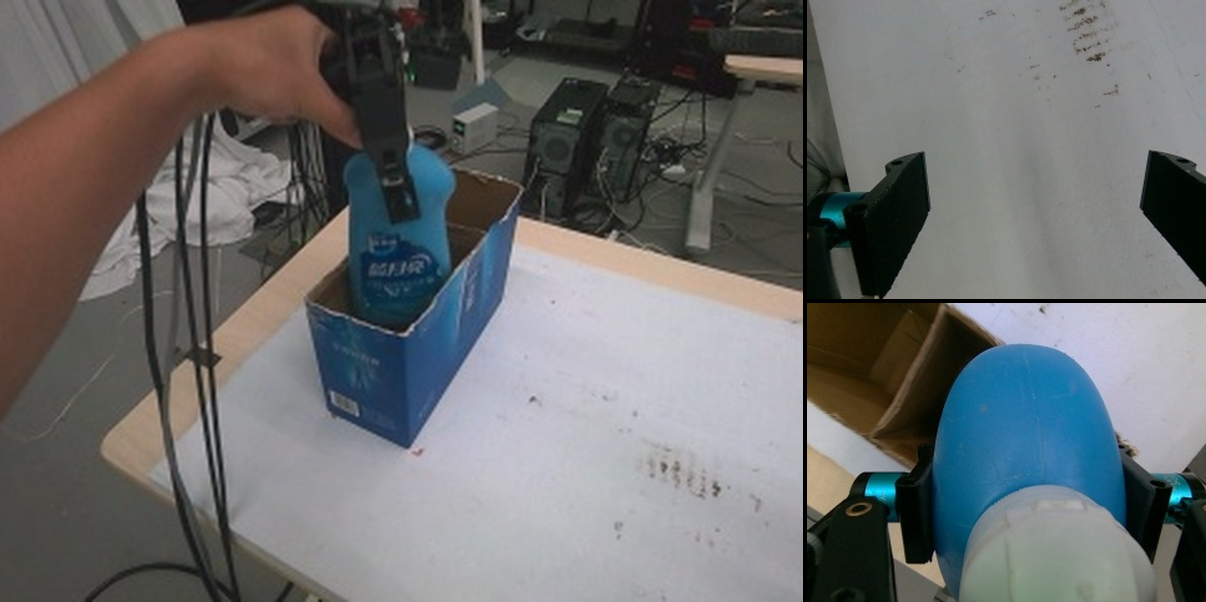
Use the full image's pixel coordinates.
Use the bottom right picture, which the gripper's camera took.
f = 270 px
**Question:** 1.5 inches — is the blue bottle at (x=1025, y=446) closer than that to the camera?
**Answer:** nope

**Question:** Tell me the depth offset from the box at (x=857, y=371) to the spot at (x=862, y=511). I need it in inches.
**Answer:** Roughly -9.1 inches.

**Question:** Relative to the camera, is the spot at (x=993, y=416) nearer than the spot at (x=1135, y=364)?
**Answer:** yep

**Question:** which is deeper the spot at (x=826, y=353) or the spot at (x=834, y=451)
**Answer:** The spot at (x=834, y=451) sits farther back.

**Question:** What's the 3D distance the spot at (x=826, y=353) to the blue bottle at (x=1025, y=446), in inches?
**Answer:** It's about 9.8 inches.

